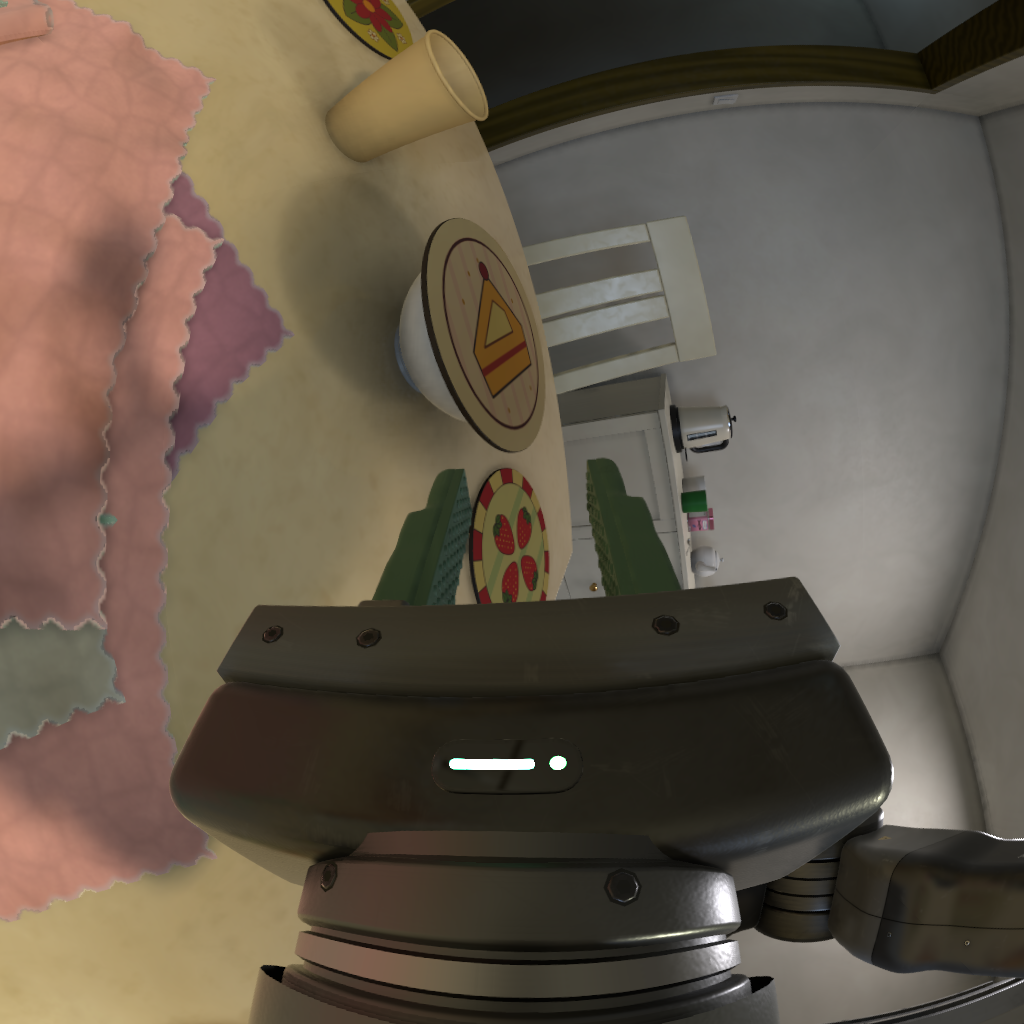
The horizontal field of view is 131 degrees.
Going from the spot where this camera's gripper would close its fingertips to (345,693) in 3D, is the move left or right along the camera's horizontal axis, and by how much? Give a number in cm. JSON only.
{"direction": "left", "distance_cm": 3.2}

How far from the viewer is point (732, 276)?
4.479ft

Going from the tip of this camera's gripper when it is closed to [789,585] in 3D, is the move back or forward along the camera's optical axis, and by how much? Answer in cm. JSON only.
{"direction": "back", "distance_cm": 9.2}

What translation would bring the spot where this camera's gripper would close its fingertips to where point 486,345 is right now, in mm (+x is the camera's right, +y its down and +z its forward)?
(-21, -89, 87)

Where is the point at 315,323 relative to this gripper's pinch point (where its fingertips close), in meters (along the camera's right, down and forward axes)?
(-0.110, -0.091, 0.045)

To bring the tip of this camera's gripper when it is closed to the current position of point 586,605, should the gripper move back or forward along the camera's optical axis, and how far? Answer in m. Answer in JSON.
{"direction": "back", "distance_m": 0.088}

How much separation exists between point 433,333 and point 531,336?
139 mm

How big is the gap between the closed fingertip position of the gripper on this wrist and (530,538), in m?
0.27

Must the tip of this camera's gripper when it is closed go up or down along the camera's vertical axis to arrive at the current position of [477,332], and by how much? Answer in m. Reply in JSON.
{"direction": "up", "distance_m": 0.094}

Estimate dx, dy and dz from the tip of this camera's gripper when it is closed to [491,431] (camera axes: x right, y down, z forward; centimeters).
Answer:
(-1.7, -3.6, 8.4)

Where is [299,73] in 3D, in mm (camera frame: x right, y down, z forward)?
(-142, -293, 170)

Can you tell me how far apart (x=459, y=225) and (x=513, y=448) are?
14.4 cm

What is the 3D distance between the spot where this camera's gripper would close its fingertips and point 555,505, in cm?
35.4

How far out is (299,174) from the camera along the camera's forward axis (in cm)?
18.8

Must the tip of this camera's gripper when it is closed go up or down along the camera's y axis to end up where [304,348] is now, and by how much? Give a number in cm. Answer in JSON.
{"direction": "up", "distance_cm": 7.5}

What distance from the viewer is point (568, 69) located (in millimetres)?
1440

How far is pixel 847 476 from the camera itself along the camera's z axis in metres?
1.59

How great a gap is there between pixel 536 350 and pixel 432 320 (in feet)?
0.47

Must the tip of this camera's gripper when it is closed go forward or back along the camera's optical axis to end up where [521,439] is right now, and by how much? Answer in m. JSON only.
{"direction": "forward", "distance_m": 0.121}

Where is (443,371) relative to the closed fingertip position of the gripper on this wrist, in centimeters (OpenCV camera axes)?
(-3.9, -6.0, 4.6)
